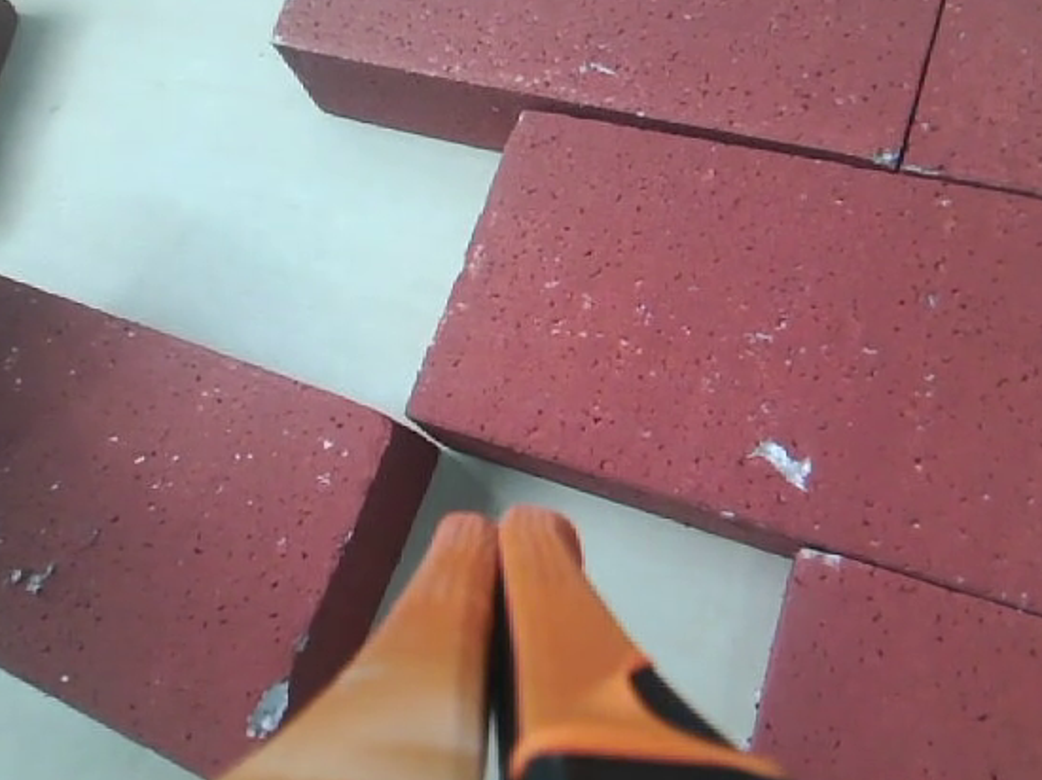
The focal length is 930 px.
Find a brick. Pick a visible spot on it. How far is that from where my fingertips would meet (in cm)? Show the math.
Where the fingertips would meet: at (502, 582), depth ≈ 12.0 cm
Brick: at (144, 515), depth ≈ 30.8 cm
Forward = object depth − fingertip depth = 30.8 − 12.0 = 18.8 cm
Right of the fingertips ≈ -11.8 cm
Down from the fingertips ≈ 2.7 cm
Straight-line distance = √(forward² + right² + down²) = √(18.8² + (-11.8)² + 2.7²) = 22.4 cm
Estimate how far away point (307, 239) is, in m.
0.389
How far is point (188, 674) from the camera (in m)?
0.286
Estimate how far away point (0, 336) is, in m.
0.343
